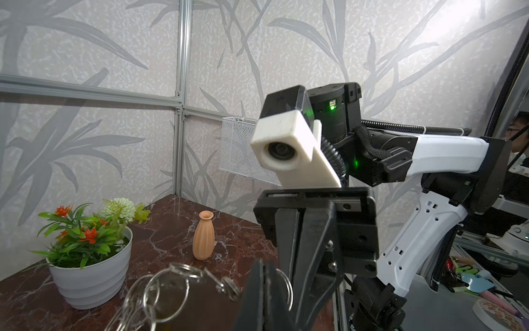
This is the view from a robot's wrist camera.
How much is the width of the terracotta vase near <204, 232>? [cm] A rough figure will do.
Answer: 5 centimetres.
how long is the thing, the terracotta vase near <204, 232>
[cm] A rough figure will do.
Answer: 13 centimetres.
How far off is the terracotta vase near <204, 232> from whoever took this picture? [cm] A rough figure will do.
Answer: 51 centimetres.
